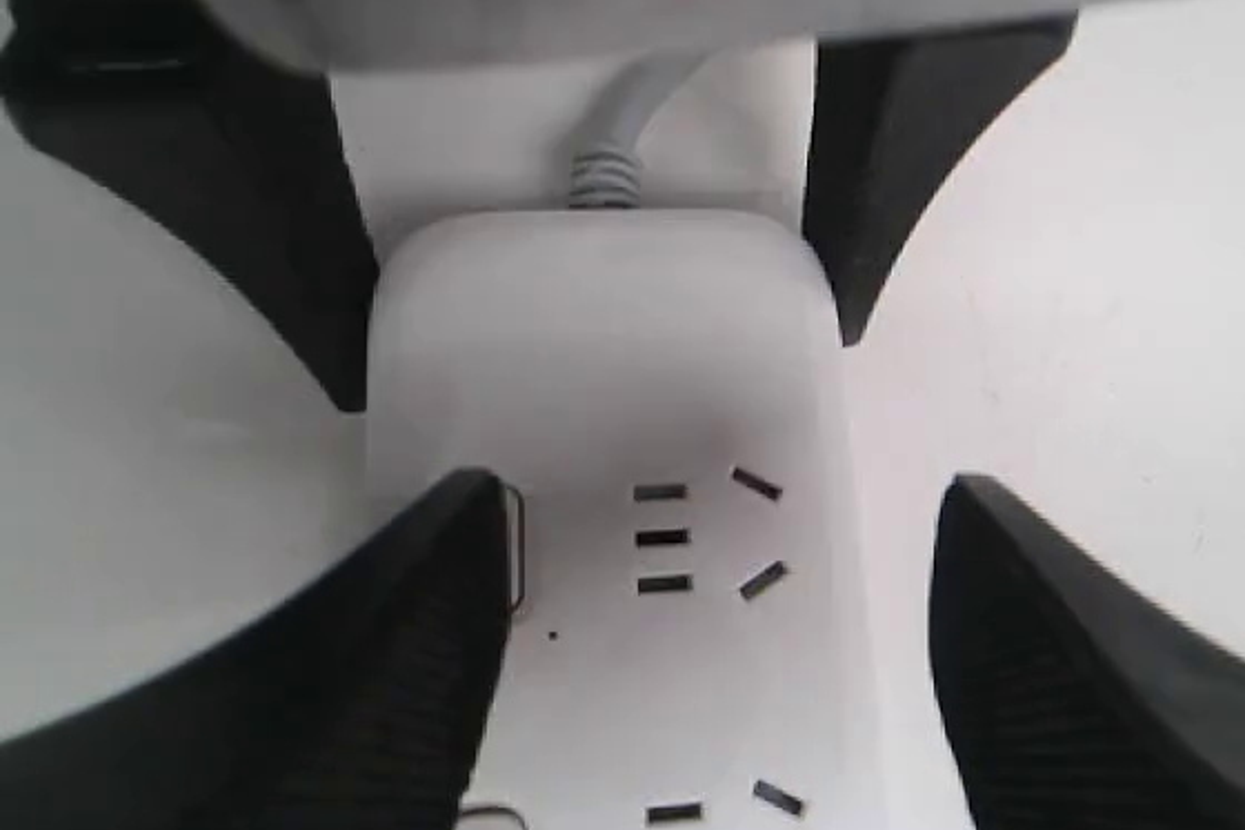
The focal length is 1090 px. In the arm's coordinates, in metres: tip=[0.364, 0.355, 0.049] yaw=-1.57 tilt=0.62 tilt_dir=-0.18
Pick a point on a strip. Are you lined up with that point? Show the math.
Strip: at (670, 392)
Going straight down, the gripper lands at: (686, 602)
Error right in the image ~ -0.002 m
Error up in the image ~ 0.029 m
Image right, in the arm's axes = (cos(yaw), sin(yaw)) = (cos(-1.57), sin(-1.57)) = (0.001, -1.000)
Image up, in the arm's axes = (-sin(yaw), cos(yaw)) = (1.000, 0.001)
Move = error right * image right + error up * image up = -0.002 * (0.001, -1.000) + 0.029 * (1.000, 0.001) = (0.029, 0.002) m
Goal = tip + move = (0.364, 0.355) + (0.029, 0.002) = (0.393, 0.357) m
Distance to move = sqrt(0.029**2 + 0.002**2) = 0.029 m
Lined up (within 0.02 m)? 0.029 >= 0.02, so no
